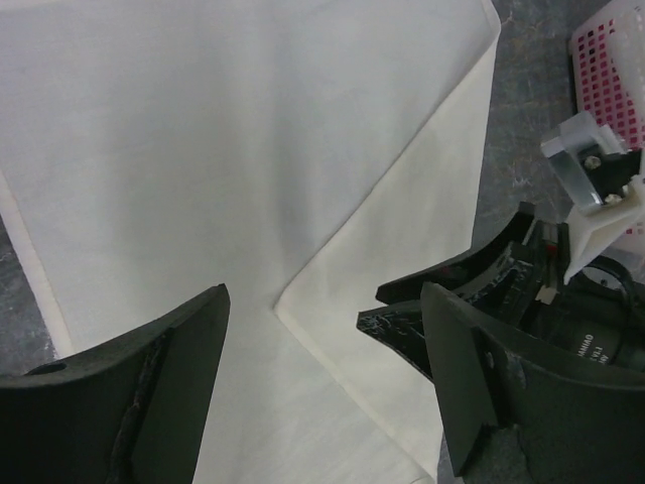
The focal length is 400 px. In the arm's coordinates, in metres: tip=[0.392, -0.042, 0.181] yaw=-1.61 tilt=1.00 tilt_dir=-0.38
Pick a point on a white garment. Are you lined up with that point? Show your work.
White garment: pixel (191, 143)
Going straight down, the gripper lands at: (225, 275)
Offset right in the picture: about -0.026 m
Offset up in the picture: about 0.098 m
Picture right, in the arm's axes = (cos(yaw), sin(yaw)) = (cos(-1.61), sin(-1.61)) = (-0.039, -0.999)
Picture up, in the arm's axes = (-sin(yaw), cos(yaw)) = (0.999, -0.039)
Move = offset right * picture right + offset up * picture up = -0.026 * (-0.039, -0.999) + 0.098 * (0.999, -0.039) = (0.099, 0.022) m
Goal = tip + move = (0.392, -0.042) + (0.099, 0.022) = (0.491, -0.020) m
Distance to move = sqrt(0.099^2 + 0.022^2) = 0.101 m
Lined up (within 0.02 m)? 0.101 >= 0.02, so no
